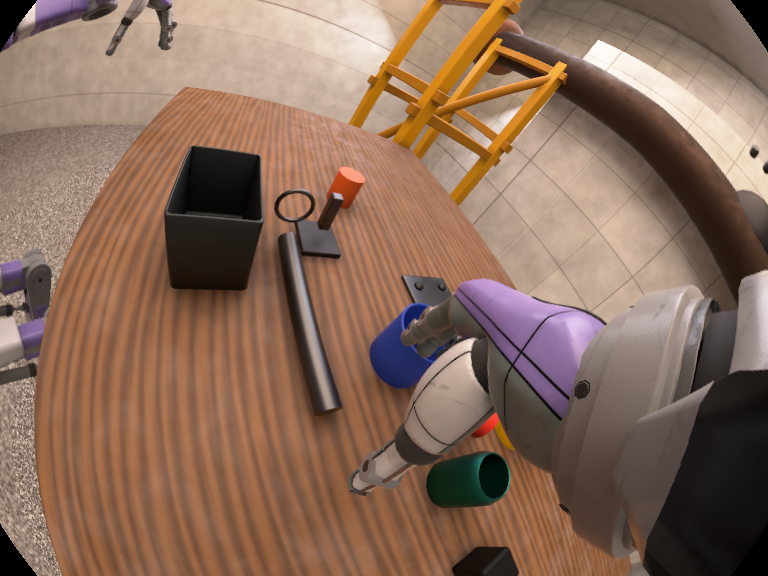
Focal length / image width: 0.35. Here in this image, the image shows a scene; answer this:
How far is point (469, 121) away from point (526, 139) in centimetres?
36.1

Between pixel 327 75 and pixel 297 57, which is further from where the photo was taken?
pixel 327 75

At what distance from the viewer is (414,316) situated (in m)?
0.320

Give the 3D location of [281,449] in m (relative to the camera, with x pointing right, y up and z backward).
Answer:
(-0.089, -0.141, -0.196)

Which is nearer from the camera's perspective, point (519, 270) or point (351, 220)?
point (351, 220)

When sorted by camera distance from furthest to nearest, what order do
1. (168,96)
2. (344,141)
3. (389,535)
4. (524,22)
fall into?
(524,22), (168,96), (344,141), (389,535)

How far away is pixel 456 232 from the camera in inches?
26.90

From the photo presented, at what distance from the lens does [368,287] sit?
38.2 centimetres

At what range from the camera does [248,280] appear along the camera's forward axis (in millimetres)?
265

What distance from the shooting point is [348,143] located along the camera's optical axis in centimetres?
71.7

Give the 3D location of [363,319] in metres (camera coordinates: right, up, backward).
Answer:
(-0.026, -0.040, -0.341)

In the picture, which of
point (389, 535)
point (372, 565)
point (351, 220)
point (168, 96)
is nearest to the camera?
point (372, 565)

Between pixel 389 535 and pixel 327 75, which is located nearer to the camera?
pixel 389 535

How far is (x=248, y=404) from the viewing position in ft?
0.676

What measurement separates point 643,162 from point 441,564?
5.127 ft

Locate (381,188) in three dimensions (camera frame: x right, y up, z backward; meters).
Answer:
(-0.006, 0.236, -0.616)

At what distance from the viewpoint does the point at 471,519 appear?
224 mm

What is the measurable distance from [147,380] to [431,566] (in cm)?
32.5

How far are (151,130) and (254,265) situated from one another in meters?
0.419

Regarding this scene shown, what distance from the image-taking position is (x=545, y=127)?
1.165 m

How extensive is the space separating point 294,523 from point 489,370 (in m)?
0.217

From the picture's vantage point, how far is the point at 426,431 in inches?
3.46

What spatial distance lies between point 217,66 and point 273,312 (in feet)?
7.134
